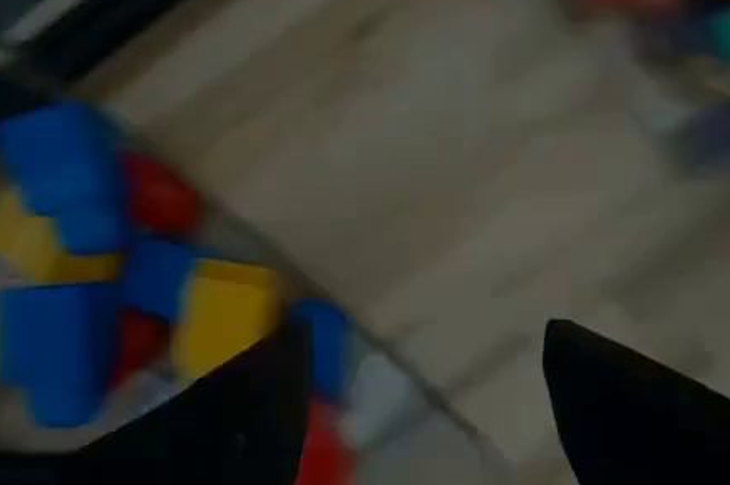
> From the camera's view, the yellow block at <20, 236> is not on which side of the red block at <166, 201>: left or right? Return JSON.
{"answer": "right"}
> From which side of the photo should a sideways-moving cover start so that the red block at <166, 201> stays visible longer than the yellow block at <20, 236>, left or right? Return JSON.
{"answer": "left"}
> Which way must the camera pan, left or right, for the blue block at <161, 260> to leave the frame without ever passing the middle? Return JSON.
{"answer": "right"}
